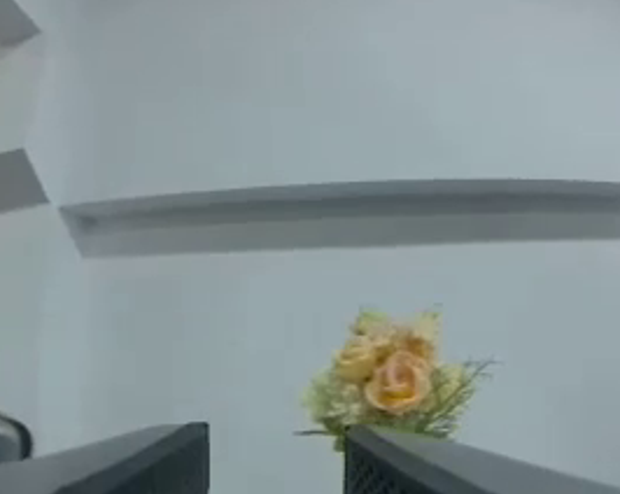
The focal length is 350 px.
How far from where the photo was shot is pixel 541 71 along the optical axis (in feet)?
3.51

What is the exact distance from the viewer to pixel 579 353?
0.96m

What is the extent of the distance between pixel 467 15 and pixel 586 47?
1.670ft

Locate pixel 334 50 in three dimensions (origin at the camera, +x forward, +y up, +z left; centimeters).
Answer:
(108.9, 65.8, -8.9)

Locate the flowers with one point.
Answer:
(392,371)

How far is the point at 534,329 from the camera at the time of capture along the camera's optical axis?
3.212 feet

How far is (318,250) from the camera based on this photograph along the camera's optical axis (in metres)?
1.05

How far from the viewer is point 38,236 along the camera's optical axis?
96.0cm

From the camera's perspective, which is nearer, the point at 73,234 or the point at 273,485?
the point at 273,485

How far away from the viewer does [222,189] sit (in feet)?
3.22

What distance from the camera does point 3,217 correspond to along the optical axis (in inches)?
38.49

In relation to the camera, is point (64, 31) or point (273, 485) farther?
point (64, 31)

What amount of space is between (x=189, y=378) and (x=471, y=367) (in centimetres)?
84.2

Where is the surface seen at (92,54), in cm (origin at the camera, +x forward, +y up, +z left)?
(113.0, 76.1, 84.2)

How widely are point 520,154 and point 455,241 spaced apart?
337 mm

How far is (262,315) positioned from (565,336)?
949mm

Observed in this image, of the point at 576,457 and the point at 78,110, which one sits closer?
the point at 576,457

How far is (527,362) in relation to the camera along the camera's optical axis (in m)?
0.96
